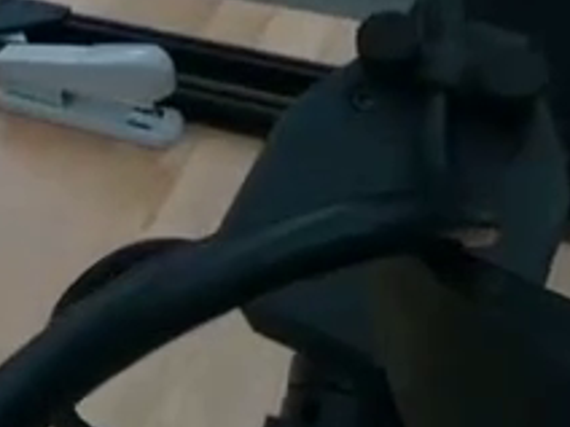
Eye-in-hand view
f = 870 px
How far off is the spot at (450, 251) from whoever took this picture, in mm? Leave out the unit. 103
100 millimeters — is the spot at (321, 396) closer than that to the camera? No.
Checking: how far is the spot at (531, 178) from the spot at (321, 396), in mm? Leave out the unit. 57
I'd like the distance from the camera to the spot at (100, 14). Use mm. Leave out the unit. 609
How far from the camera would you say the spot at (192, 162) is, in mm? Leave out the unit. 492
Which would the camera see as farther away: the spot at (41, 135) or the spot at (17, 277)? spot at (41, 135)
